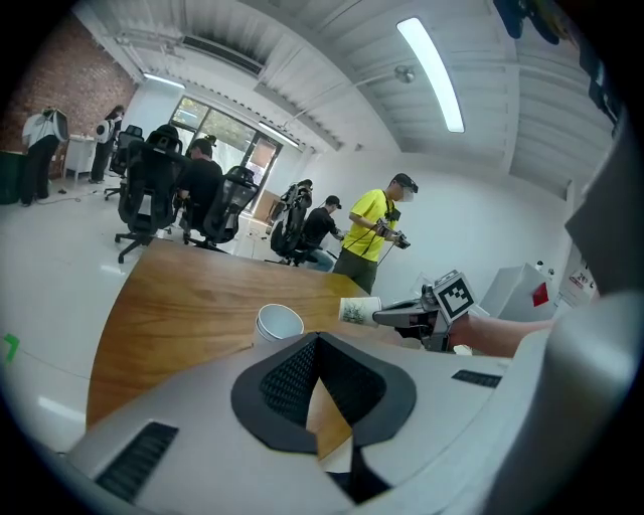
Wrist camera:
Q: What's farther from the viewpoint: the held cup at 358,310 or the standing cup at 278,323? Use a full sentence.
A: Measured from the camera, the farther of the held cup at 358,310 and the standing cup at 278,323 is the held cup.
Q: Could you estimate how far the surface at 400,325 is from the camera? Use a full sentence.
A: The z-distance from the camera to the surface at 400,325 is 0.25 m.
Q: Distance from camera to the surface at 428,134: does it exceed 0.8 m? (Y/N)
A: Y
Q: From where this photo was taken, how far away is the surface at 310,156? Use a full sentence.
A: Measured from the camera, the surface at 310,156 is 4.54 m away.
